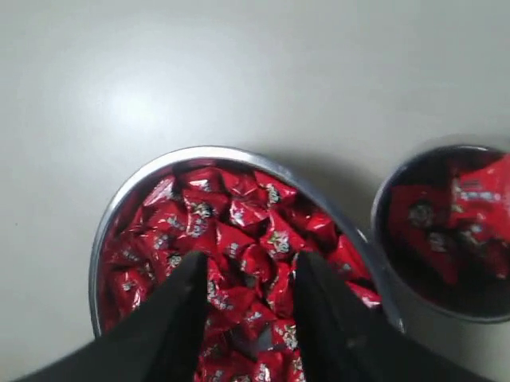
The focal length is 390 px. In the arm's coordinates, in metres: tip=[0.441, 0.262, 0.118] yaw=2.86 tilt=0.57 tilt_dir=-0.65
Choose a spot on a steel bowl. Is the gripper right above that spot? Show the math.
Steel bowl: pixel (128, 198)
Where the gripper would land: (365, 198)
Gap right in the picture ≈ -0.160 m
Gap up in the picture ≈ -0.015 m
Picture right, in the arm's axes = (cos(yaw), sin(yaw)) = (cos(2.86), sin(2.86)) = (-0.961, 0.278)
Picture up, in the arm's axes = (-sin(yaw), cos(yaw)) = (-0.278, -0.961)
Move = gap right × picture right + gap up × picture up = -0.160 × (-0.961, 0.278) + (-0.015) × (-0.278, -0.961) = (0.158, -0.030) m
Goal = tip + move = (0.441, 0.262) + (0.158, -0.030) = (0.599, 0.232) m
Distance to move = √(0.158² + (-0.030)²) = 0.161 m
Lined up (within 0.02 m)? 0.161 ≥ 0.02, so no
